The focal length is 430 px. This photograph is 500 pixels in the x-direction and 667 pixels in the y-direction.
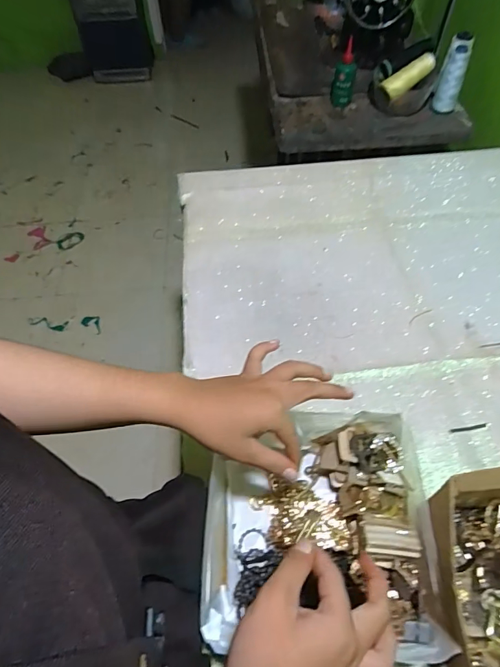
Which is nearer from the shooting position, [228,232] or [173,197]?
[228,232]

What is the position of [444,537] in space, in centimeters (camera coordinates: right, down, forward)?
(15.6, 16.3, 34.3)

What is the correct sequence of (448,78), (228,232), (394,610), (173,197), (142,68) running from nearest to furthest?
(394,610) → (228,232) → (448,78) → (173,197) → (142,68)

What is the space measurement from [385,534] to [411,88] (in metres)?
0.793

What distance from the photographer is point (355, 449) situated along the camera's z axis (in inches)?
16.63

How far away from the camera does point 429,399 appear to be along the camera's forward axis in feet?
1.658

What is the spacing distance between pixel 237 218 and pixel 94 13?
2.180m

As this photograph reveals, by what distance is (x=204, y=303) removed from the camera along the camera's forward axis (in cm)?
60.1

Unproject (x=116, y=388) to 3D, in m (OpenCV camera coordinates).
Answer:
(-0.106, 0.044, 0.341)

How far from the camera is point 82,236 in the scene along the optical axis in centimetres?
176.5

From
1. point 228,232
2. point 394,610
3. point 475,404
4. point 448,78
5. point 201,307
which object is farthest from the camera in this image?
point 448,78

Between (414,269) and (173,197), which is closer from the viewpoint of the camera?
(414,269)

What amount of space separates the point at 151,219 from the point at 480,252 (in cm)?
145.7

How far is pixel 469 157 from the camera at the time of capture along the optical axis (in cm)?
74.2

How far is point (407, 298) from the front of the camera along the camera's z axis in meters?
0.594

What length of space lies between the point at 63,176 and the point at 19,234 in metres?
0.417

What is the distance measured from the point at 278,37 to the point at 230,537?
3.680ft

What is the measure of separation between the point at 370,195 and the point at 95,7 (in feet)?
7.218

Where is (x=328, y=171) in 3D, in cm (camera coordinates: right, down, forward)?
(13.6, -27.9, 73.9)

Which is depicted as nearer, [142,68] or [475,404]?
[475,404]

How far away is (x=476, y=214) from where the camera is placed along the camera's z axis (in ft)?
2.215

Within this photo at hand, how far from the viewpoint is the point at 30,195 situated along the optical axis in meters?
1.958

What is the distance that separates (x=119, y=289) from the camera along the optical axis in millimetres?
1675
